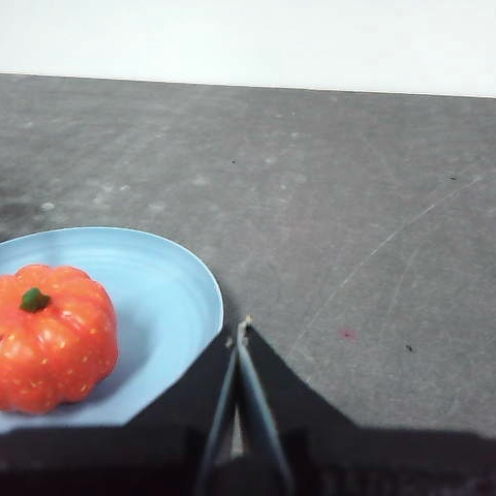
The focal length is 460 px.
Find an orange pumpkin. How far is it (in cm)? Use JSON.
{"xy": [33, 343], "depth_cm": 21.9}
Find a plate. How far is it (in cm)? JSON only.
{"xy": [165, 297], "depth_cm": 32.0}
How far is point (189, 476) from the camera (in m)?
0.062
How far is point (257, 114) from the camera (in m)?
0.640
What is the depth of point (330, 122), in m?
0.609
